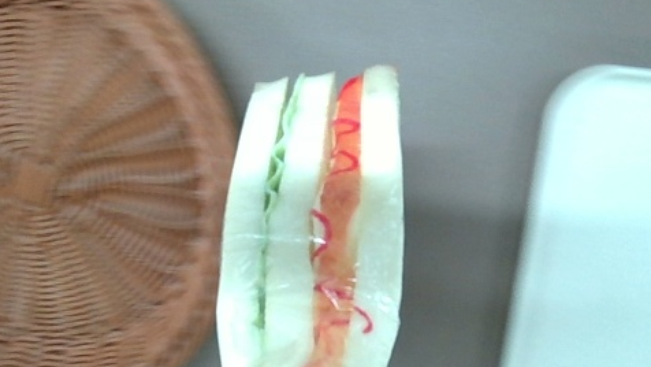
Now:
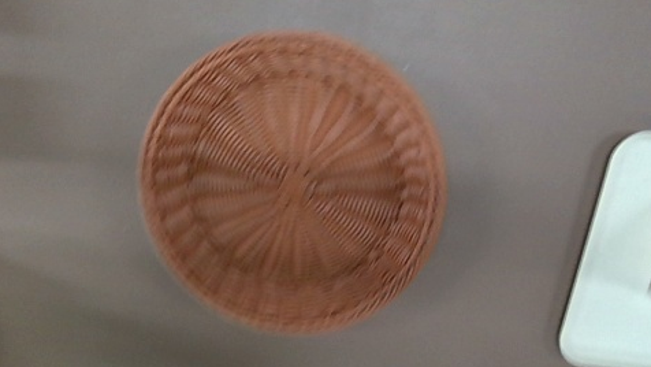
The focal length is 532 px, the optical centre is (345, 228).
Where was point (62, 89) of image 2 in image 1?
out of view
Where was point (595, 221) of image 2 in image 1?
[533, 228]
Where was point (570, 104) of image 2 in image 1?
[470, 30]
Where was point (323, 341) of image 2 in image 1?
out of view
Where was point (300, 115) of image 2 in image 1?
[28, 71]
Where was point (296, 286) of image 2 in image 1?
[55, 345]
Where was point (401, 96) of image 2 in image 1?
[137, 12]
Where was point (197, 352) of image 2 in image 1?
out of view
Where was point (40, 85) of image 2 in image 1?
out of view
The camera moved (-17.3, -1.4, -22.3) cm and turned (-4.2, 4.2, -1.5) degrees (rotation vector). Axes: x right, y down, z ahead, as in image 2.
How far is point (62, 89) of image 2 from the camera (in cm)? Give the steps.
Match in image 1: out of view, so can't triangulate
Depth ≈ 53.9 cm
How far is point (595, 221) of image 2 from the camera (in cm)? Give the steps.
Match in image 1: (533, 228)
Lens distortion: small
With the camera's turn undone = (533, 228) rotated by (4.2, -4.2, 1.5) degrees = (491, 194)
Shift in x = 491 − 595 = -104 px
Pixels from centre = 491 − 345 = 146 px
Depth = (focal length × move right − pixels from centre × move ahead) / shift = (532 × (-17.3) − 146 × (-22.3)) / (-104) = (-9203.6 − (-3255.8)) / (-104) = -5947.8 / (-104) = 57.2 cm
